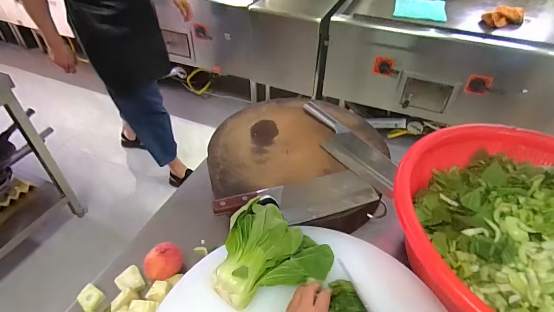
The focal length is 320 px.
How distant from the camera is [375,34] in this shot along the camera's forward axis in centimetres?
205.5

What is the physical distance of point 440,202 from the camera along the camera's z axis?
56.9 centimetres

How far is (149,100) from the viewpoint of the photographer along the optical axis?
4.867 feet

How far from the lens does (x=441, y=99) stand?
1631 mm

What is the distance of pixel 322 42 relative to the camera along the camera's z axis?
1727mm

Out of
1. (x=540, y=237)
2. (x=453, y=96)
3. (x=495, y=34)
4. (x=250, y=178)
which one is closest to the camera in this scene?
(x=540, y=237)

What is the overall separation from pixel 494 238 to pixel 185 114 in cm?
226.3

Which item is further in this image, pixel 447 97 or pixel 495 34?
pixel 447 97

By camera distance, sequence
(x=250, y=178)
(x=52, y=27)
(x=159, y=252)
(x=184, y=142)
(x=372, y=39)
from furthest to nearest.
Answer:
(x=372, y=39) → (x=184, y=142) → (x=52, y=27) → (x=250, y=178) → (x=159, y=252)

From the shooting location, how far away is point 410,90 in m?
1.663

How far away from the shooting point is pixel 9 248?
1.386m

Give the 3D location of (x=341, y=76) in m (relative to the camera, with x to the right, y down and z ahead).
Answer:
(0.475, -0.587, 2.363)

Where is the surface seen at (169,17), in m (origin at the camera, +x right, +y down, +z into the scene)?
(-0.670, -0.861, 1.985)

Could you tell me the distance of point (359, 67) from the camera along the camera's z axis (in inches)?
89.66

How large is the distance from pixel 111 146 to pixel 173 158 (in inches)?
22.68

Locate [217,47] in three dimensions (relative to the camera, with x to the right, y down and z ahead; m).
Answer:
(-0.417, -0.752, 2.227)

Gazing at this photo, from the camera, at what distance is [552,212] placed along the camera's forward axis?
43.6cm

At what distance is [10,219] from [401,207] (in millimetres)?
1706

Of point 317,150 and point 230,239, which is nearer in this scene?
point 230,239

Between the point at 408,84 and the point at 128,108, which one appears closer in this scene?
the point at 128,108

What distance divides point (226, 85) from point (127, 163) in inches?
33.84

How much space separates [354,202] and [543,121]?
1.507 metres

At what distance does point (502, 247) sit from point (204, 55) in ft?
7.015
